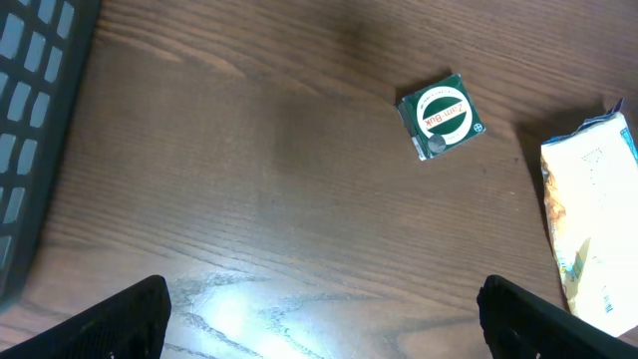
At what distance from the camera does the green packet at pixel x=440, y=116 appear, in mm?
305 mm
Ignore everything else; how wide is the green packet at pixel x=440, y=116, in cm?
6.6 cm
